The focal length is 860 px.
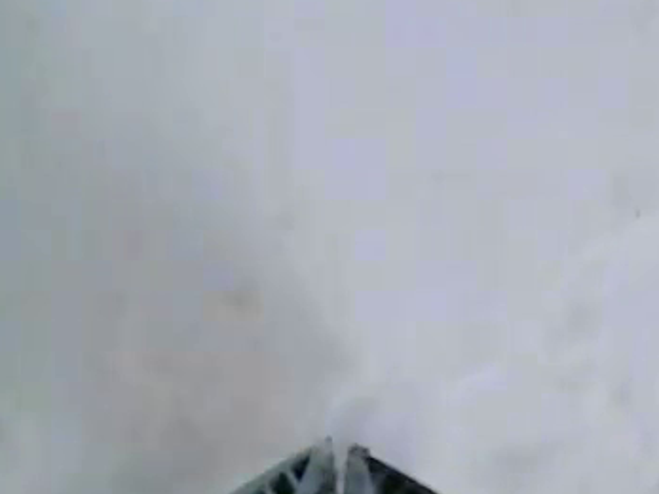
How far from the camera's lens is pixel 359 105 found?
0.142m

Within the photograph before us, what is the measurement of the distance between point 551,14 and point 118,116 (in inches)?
2.84

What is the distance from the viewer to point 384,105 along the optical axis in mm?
142

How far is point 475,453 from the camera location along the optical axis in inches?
5.46

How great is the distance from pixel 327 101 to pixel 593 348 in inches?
2.35

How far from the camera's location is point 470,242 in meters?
0.141

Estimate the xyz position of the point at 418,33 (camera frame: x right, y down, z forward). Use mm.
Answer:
(15, -35, 143)

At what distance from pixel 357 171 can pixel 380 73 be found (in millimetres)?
16

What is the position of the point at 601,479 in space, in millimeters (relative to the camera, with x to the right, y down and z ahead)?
(45, 39, 139)

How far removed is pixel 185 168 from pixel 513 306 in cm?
5.8

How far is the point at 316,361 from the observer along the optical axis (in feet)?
0.457

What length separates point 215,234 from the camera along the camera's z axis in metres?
0.140

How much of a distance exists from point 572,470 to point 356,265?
50mm

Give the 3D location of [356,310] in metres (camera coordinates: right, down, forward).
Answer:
(0.004, 0.010, 0.140)

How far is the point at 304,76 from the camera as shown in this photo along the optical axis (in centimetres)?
14.2

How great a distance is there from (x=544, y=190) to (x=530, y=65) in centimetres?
2.1

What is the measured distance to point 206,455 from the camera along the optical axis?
138mm

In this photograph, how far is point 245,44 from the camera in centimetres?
14.2
